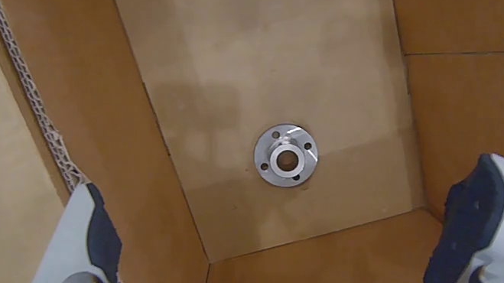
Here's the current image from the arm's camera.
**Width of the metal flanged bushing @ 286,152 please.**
Around 0.054 metres, I'd say.

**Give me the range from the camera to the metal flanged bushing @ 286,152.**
0.319 metres from the camera.

